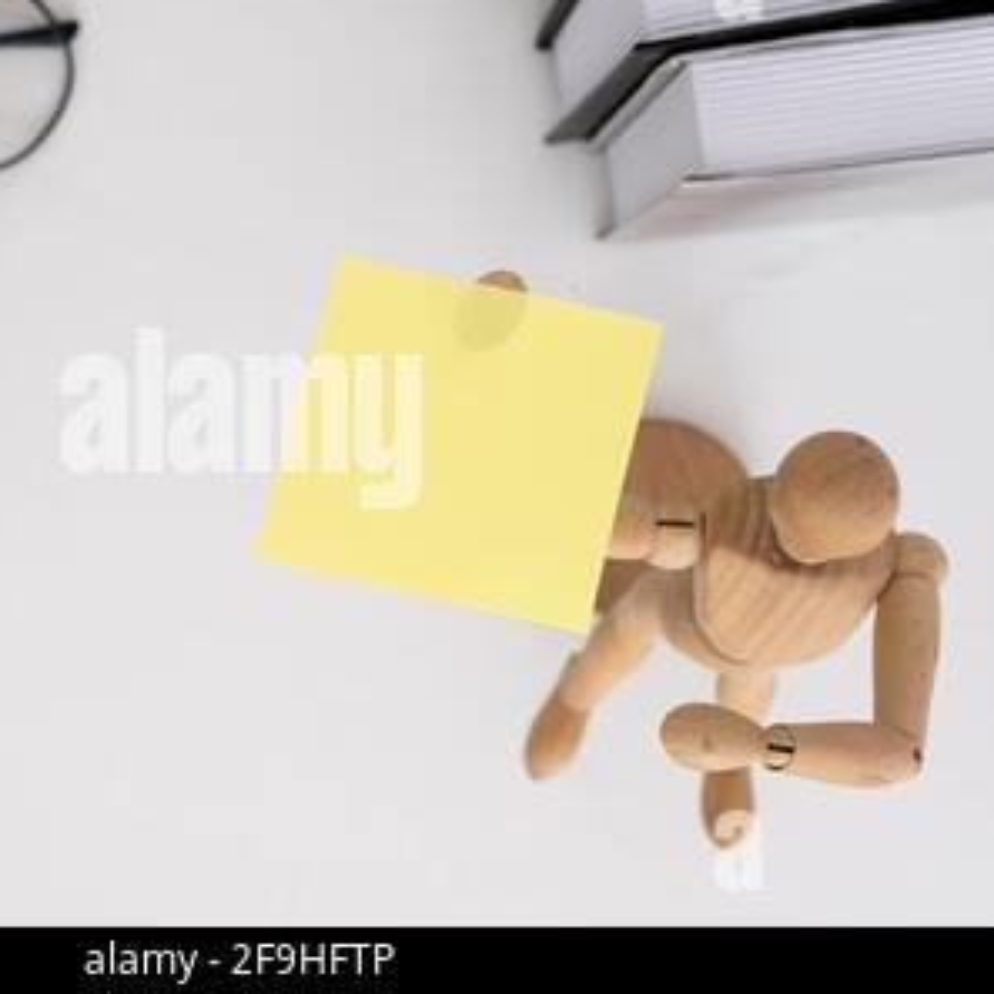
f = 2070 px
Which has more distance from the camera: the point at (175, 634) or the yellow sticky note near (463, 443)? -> the point at (175, 634)
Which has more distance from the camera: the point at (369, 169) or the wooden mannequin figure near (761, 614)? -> the point at (369, 169)
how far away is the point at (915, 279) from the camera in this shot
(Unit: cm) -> approximately 63.2 cm
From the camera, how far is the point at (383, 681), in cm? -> approximately 65.1 cm
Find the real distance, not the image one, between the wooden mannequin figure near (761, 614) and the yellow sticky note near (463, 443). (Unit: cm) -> approximately 9.6 cm
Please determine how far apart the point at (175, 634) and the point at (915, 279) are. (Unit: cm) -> approximately 25.2 cm
